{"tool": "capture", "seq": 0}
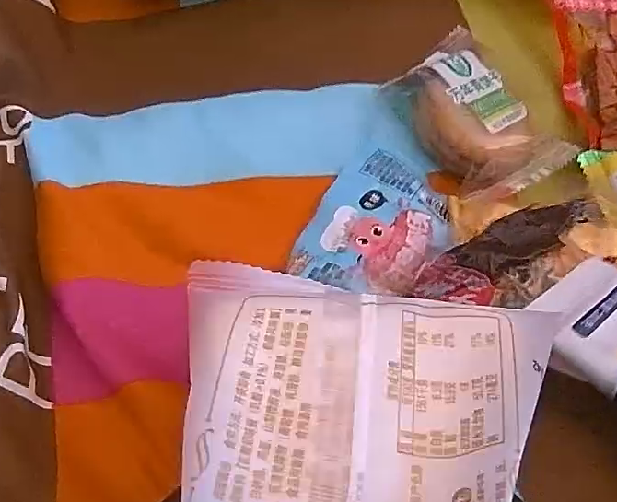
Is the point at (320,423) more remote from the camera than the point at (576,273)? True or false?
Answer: False
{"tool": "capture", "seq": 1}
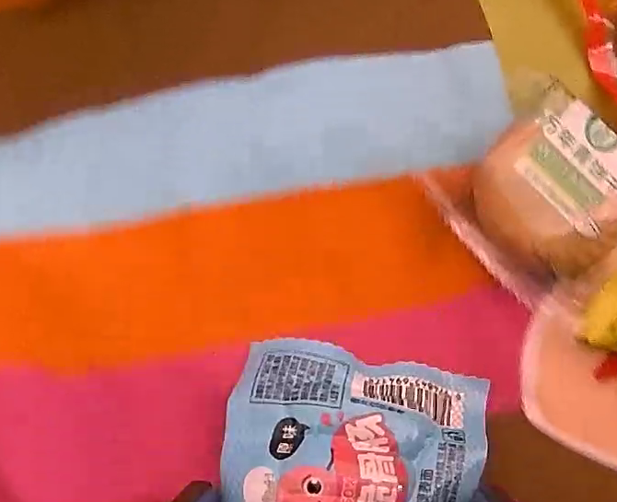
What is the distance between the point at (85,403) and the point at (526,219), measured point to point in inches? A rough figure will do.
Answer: 5
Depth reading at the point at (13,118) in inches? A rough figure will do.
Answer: 8
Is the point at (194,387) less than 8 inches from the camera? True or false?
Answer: True
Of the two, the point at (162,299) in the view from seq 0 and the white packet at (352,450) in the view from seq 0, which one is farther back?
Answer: point at (162,299) in the view from seq 0
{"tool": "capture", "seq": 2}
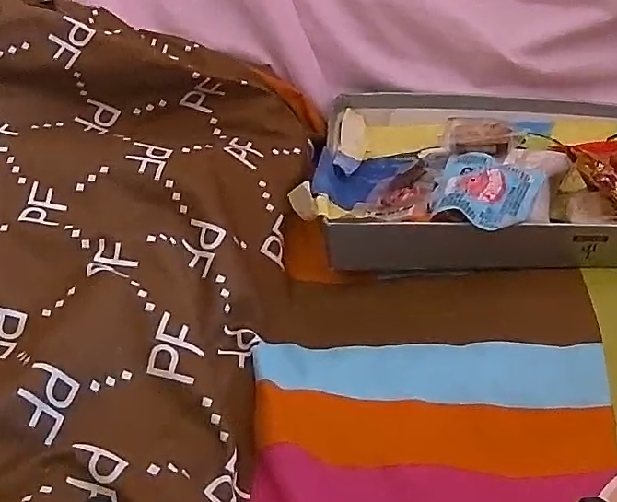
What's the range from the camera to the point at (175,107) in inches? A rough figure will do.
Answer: 19
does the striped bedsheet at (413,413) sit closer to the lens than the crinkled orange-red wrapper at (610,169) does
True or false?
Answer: True
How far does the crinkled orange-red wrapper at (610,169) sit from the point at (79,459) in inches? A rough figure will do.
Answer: 16
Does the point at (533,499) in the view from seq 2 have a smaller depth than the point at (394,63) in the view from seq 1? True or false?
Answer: False
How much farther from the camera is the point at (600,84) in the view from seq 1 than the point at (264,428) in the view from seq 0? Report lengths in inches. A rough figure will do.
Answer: 3
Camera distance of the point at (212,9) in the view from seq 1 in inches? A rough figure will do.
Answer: 9
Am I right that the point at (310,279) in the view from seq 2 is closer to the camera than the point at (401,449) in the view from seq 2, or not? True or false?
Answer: False
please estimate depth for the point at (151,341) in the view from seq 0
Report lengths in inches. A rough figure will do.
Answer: 8
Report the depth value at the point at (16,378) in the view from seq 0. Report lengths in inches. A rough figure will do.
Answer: 7
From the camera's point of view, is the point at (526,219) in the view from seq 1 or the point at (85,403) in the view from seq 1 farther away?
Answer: point at (526,219) in the view from seq 1
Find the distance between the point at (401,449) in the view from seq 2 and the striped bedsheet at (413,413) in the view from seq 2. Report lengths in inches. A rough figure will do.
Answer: 1
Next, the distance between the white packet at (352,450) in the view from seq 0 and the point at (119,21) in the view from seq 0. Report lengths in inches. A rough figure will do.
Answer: 10
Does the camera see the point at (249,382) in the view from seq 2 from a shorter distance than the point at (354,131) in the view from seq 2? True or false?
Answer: True
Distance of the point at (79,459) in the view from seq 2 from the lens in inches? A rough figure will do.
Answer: 10
